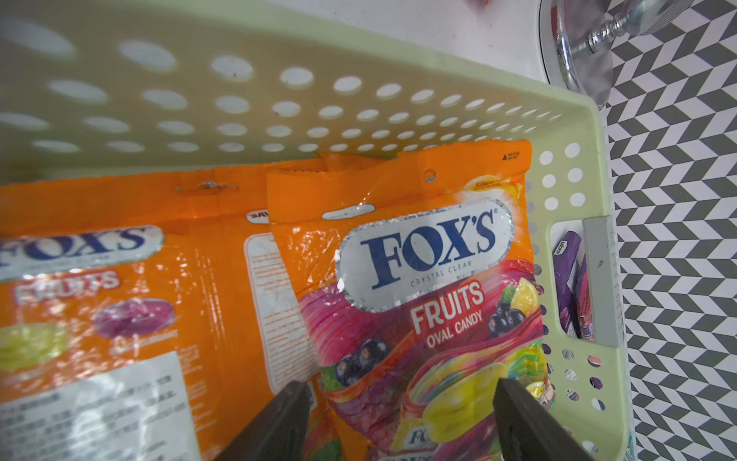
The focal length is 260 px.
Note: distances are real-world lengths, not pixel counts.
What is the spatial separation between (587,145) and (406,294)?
0.15m

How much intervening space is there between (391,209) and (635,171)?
0.45 metres

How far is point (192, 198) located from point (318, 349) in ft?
0.24

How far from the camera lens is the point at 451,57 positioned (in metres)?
0.09

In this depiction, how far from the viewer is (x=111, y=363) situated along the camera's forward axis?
81 mm

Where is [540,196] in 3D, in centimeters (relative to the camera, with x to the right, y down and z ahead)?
(11.1, -3.0, 18.4)

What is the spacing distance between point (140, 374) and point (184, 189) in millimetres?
60

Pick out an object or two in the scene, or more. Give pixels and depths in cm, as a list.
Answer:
- top orange bag (418,256): 11.9 cm

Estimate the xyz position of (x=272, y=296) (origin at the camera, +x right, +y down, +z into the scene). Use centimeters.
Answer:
(-4.5, 2.1, 10.2)

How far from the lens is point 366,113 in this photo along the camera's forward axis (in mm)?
102

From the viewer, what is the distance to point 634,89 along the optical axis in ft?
1.19

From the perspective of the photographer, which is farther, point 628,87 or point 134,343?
point 628,87

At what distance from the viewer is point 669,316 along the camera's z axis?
0.38 m

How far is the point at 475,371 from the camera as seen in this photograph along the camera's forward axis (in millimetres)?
124

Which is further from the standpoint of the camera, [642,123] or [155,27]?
[642,123]

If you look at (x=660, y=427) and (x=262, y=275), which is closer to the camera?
(x=262, y=275)

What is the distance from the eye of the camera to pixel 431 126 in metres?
0.12

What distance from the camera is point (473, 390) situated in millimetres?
122
